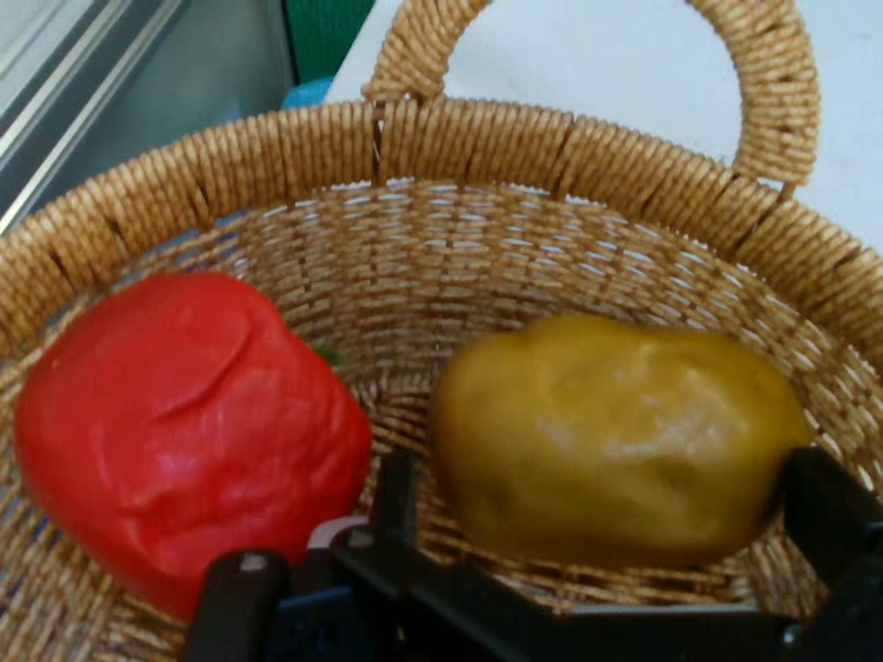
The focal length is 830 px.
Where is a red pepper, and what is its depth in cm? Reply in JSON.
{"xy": [186, 429], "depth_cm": 16.7}
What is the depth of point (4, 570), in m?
0.205
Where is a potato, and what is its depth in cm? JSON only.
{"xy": [616, 437], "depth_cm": 18.3}
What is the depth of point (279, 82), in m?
0.673
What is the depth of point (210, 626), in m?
0.109
